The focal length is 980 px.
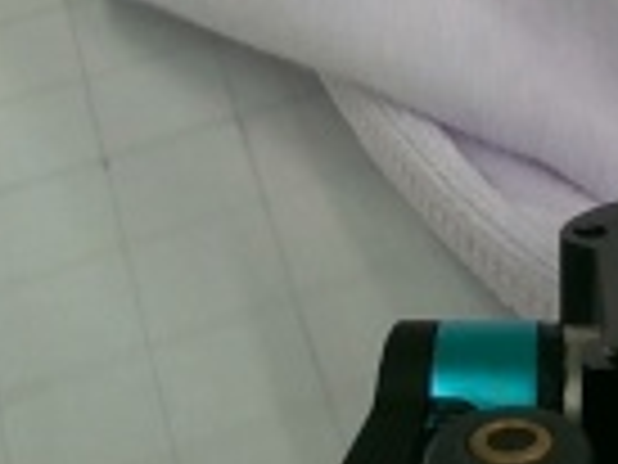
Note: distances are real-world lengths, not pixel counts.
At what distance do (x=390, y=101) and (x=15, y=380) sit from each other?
7.2 cm

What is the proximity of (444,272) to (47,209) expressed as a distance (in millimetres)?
69

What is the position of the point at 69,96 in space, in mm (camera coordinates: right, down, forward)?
(-41, -24, 193)

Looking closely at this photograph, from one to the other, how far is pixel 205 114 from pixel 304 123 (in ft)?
0.060

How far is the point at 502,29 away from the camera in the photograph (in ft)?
0.484

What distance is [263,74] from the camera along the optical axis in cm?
18.8

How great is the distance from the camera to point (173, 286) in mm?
168

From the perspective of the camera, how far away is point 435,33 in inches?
5.87

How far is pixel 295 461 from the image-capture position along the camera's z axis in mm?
149

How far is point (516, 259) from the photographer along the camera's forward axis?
128 millimetres

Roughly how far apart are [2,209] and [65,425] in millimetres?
43

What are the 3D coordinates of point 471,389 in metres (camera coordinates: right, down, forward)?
(0.014, 0.013, 0.082)

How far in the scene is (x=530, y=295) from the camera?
13.0 centimetres

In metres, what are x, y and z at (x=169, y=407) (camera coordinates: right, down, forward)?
(-0.020, 0.027, 0.158)

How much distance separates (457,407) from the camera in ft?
0.268

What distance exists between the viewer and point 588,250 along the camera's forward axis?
9.2 centimetres
